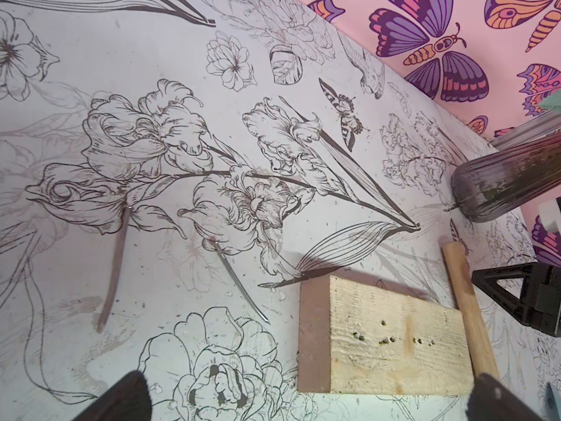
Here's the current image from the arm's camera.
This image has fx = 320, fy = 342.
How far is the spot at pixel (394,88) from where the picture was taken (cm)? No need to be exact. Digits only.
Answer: 54
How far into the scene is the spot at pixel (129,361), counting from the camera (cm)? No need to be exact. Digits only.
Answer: 20
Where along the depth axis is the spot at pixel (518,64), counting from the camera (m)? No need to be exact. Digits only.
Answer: 0.60
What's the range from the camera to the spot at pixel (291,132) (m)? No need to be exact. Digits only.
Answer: 0.35
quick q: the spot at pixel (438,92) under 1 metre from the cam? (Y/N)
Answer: Y.
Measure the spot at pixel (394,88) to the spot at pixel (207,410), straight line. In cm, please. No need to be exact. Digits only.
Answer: 51
